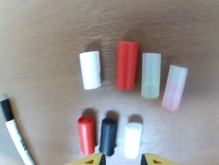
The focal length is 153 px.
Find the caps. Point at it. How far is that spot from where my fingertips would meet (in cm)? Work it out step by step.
Where the fingertips would meet: at (130, 155), depth ≈ 9.0 cm
Caps: at (127, 65), depth ≈ 12.3 cm
Forward = object depth − fingertip depth = 12.3 − 9.0 = 3.3 cm
Right of the fingertips ≈ -0.2 cm
Down from the fingertips ≈ -6.1 cm
Total distance = √(forward² + right² + down²) = √(3.3² + (-0.2)² + (-6.1)²) = 6.9 cm
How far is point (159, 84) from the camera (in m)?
0.127
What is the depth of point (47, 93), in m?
0.154
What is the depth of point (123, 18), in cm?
12.9
